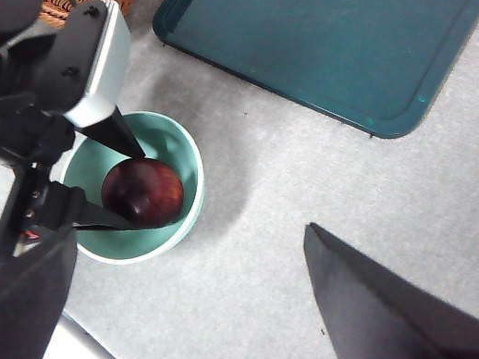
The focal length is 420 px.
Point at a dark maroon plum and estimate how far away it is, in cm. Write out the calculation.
Position in the image: (141, 190)
Opposite edges: (102, 192), (182, 192)
Span in pixels = 182 - 102 = 80 px
True span ≈ 6.3 cm
Depth = focal length × true span / span in pixels = 420 × 6.3 / 80 = 33.1 cm
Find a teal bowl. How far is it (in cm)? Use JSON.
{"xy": [165, 141], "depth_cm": 35.2}
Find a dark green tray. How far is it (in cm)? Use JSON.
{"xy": [350, 30], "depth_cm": 36.6}
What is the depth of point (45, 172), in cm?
25.7
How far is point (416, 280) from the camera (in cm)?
28.7
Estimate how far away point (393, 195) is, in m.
0.31
